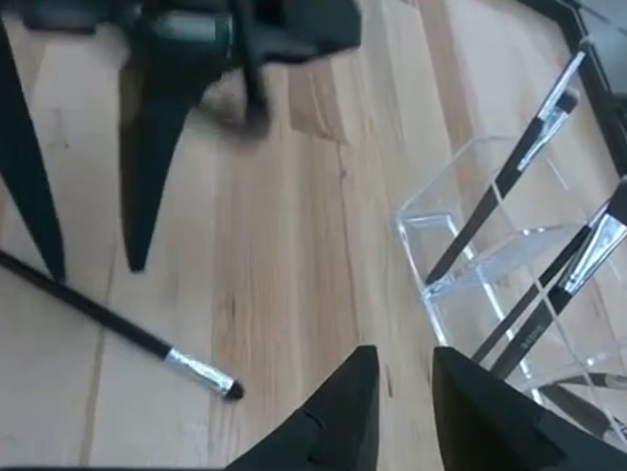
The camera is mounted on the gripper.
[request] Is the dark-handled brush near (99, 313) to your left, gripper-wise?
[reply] yes
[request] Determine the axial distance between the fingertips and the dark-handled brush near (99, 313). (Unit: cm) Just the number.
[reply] 8.7
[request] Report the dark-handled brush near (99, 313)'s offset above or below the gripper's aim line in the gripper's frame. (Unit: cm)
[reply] down 2.9
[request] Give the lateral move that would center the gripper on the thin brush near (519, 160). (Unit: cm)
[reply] right 9.3
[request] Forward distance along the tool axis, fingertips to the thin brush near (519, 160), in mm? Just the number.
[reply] 234
